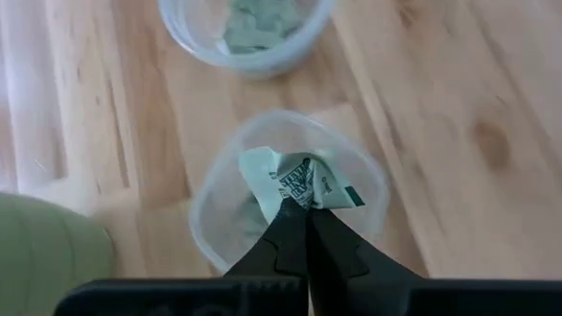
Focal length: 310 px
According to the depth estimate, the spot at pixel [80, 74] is 10 in from the camera.
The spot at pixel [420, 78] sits 8 in from the camera.
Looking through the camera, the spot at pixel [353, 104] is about 9 in away.
